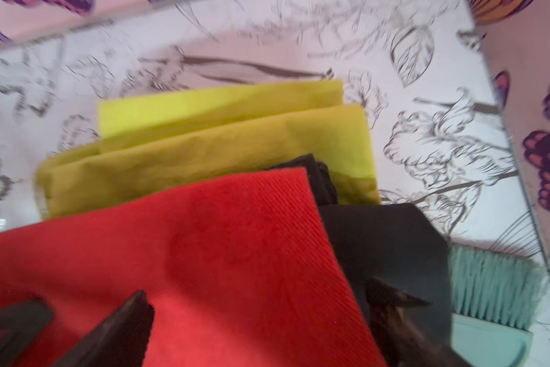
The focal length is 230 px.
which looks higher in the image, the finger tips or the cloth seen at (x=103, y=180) The cloth seen at (x=103, y=180).
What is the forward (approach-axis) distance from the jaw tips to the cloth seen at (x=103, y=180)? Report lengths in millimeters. 76 millimeters.
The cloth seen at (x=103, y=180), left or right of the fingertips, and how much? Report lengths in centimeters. 11 centimeters to the left.
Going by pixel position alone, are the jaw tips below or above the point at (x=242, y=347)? Above.
